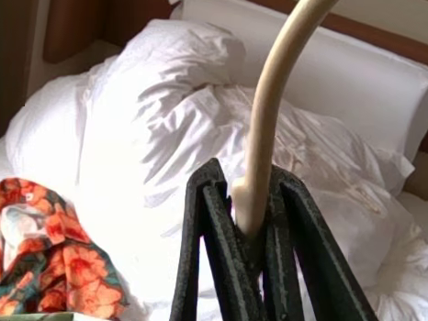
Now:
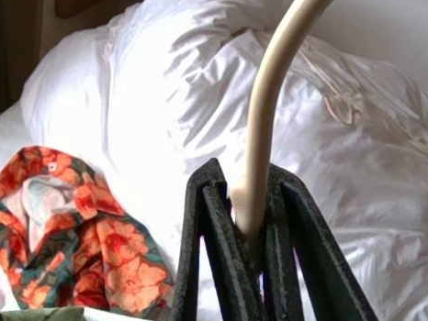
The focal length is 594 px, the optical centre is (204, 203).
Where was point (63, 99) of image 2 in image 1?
[44, 137]
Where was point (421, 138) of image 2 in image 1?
[358, 186]
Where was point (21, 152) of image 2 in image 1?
[2, 182]
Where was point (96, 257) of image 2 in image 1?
[61, 277]
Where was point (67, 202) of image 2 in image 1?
[39, 228]
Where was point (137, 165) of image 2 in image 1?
[103, 199]
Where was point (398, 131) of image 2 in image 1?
[336, 180]
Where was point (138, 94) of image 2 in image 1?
[107, 137]
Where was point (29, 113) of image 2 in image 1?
[13, 147]
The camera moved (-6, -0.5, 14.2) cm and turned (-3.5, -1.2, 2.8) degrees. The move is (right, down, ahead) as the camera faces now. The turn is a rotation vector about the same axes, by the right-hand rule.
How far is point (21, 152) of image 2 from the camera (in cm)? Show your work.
In image 1: (2, 182)
Lens distortion: small
Without the rotation = (2, 182) rotated by (3.5, 1.2, -2.8) degrees = (13, 155)
Shift in x = 13 - 21 = -8 px, too small to triangulate
Depth ≈ 115.5 cm
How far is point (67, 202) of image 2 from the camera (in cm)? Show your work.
In image 1: (39, 228)
Lens distortion: small
Without the rotation = (39, 228) rotated by (3.5, 1.2, -2.8) degrees = (53, 199)
Shift in x = 53 - 67 = -14 px
Pixels from centre = 53 - 204 = -151 px
Depth = (focal length × move right - pixels from centre × move ahead) / shift = (594 × (-6) - (-151) × 14.2) / (-14) = (-3564 - (-2144.2)) / (-14) = -1419.8 / (-14) = 101.4 cm
